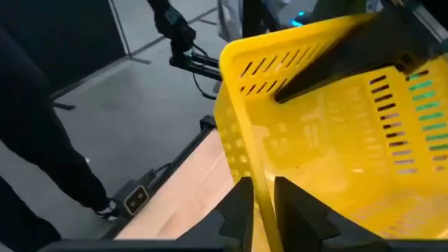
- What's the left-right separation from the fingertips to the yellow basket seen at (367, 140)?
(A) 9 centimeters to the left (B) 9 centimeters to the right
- (B)
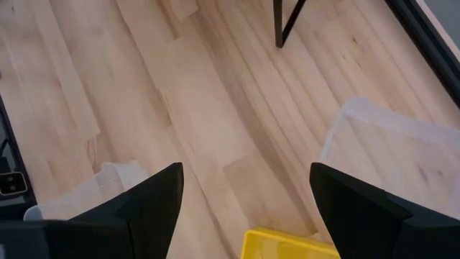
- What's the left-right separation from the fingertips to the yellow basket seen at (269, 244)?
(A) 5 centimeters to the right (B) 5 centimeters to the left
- (A)
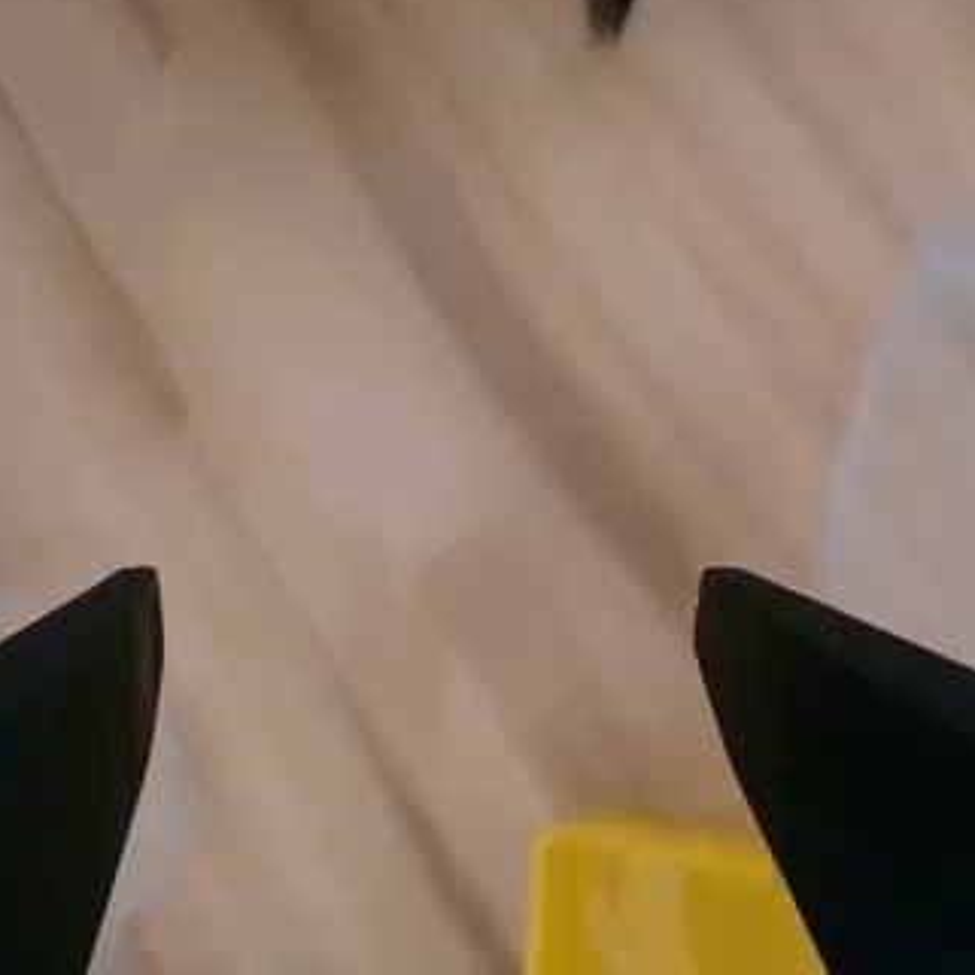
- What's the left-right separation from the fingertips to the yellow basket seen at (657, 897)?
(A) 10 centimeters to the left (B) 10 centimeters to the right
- (B)
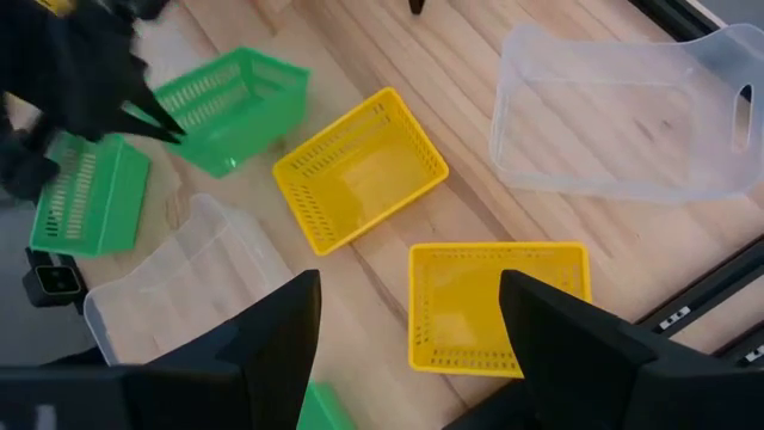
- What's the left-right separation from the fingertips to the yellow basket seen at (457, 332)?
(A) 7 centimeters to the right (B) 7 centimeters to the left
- (A)
